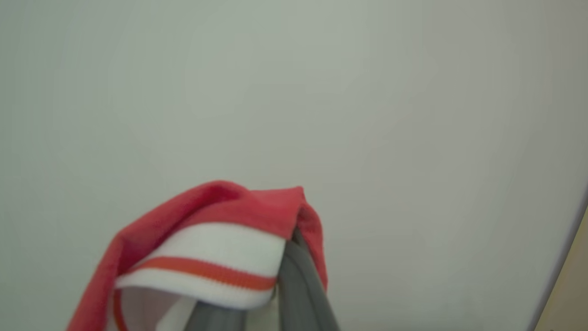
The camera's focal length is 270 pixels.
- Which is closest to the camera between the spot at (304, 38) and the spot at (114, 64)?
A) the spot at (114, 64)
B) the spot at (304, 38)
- A
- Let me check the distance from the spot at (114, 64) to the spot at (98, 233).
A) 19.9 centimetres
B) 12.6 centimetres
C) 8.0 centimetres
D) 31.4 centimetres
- D
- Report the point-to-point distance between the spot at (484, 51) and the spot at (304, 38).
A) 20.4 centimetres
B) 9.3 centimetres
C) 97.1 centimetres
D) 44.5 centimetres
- D
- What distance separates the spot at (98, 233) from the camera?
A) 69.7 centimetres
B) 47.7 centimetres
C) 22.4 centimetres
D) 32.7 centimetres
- B
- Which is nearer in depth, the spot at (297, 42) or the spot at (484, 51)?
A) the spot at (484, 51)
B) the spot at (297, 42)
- B
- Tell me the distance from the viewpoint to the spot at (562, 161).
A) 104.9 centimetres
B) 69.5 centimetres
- B
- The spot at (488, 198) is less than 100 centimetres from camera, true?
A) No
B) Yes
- B
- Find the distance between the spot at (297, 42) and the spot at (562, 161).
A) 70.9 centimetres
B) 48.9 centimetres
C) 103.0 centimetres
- A
